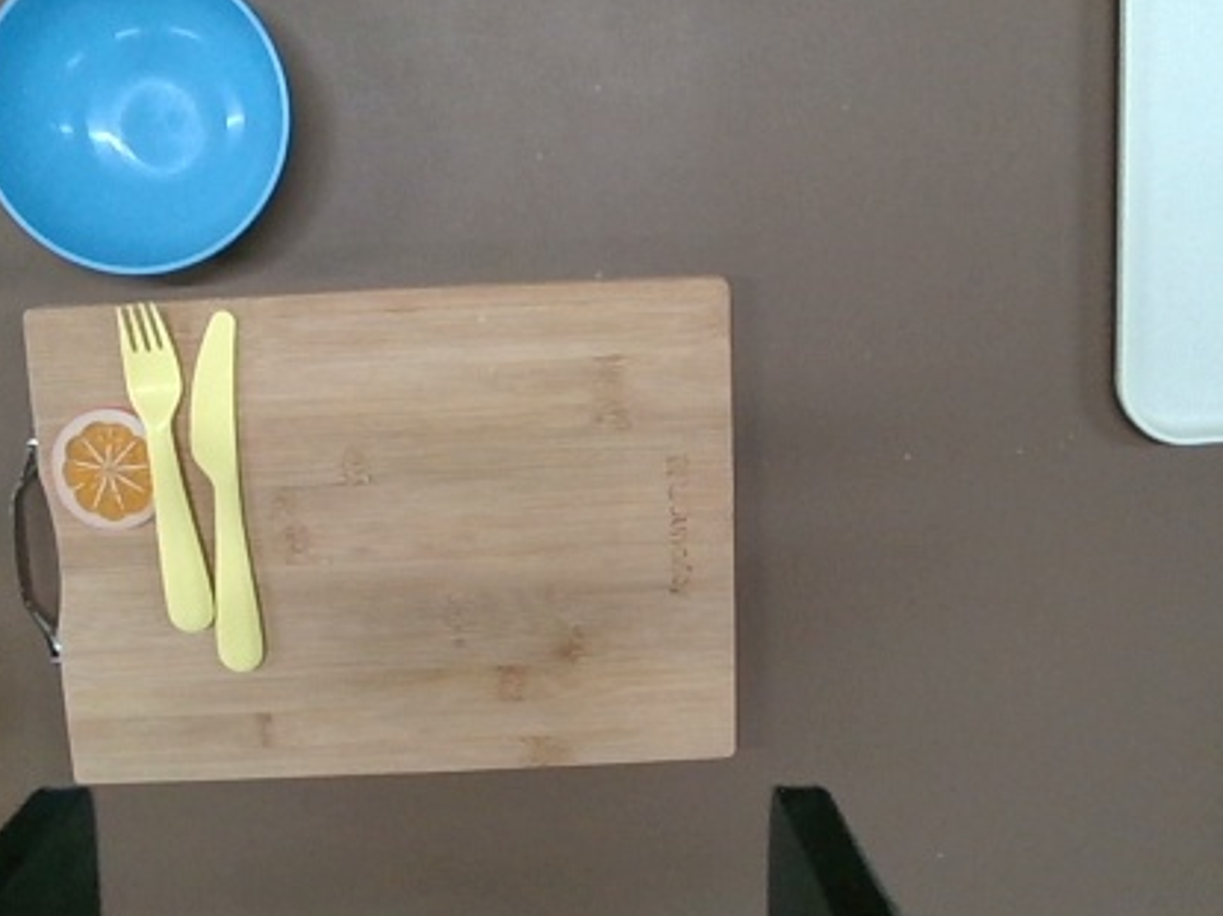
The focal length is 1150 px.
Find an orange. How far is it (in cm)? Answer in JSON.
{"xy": [101, 463], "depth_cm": 53.9}
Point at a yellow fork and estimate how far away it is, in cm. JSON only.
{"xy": [154, 381], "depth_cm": 53.2}
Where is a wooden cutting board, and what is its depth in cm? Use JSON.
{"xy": [487, 472], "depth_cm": 54.4}
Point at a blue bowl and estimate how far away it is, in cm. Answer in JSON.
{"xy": [128, 101], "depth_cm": 51.8}
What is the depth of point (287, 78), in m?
0.53
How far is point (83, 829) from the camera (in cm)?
14.6
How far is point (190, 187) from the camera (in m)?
0.52
